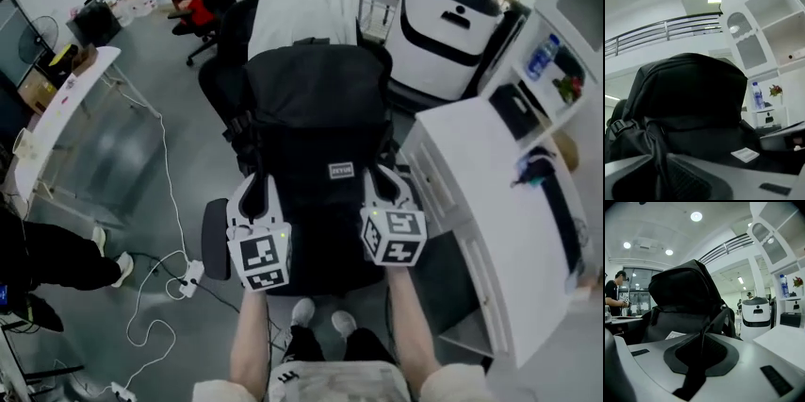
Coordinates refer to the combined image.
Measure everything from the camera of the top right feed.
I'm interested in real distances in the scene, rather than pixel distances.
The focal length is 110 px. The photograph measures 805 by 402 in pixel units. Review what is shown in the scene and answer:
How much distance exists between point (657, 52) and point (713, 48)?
1319 millimetres

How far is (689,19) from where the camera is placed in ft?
8.999

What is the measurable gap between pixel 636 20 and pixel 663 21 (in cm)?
108.3

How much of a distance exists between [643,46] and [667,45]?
2.124 feet

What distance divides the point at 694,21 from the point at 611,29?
2809 millimetres

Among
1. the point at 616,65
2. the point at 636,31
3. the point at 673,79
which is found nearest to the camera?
the point at 673,79

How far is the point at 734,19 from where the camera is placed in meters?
0.919

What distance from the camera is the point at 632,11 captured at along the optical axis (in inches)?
102.44

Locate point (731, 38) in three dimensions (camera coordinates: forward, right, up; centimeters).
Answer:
(95.6, 27.0, 53.3)

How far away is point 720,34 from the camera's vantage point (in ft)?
8.383

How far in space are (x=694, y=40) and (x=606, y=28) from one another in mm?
3292

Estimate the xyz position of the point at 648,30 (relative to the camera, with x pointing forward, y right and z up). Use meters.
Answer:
(2.473, -1.408, 2.053)

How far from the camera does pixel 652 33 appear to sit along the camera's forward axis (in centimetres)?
248.4

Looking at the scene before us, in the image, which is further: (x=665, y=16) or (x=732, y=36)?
(x=665, y=16)

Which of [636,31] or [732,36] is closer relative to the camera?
[732,36]

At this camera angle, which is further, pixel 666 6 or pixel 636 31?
pixel 666 6

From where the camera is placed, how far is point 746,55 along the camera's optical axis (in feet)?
2.958

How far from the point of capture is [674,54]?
231.7 centimetres

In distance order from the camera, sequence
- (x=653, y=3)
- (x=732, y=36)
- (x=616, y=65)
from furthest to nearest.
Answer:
(x=653, y=3)
(x=616, y=65)
(x=732, y=36)

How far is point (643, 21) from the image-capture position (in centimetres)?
257.3

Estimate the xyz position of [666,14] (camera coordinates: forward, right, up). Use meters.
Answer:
(2.745, -0.933, 2.708)

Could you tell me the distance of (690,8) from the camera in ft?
10.660

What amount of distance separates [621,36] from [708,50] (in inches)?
103.94
